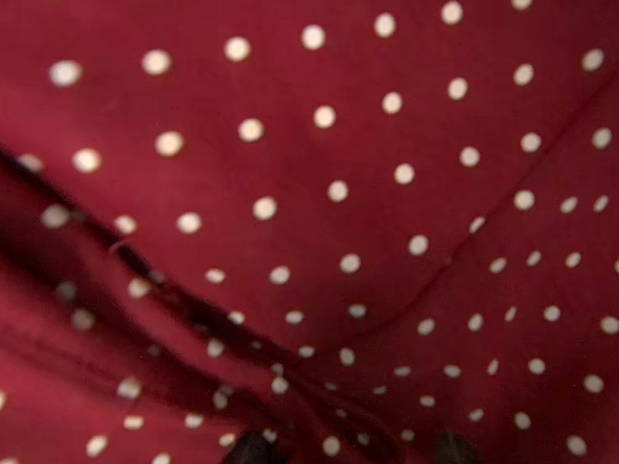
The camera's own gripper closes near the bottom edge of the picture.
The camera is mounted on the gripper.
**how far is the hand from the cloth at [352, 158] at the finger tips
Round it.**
approx. 6 cm

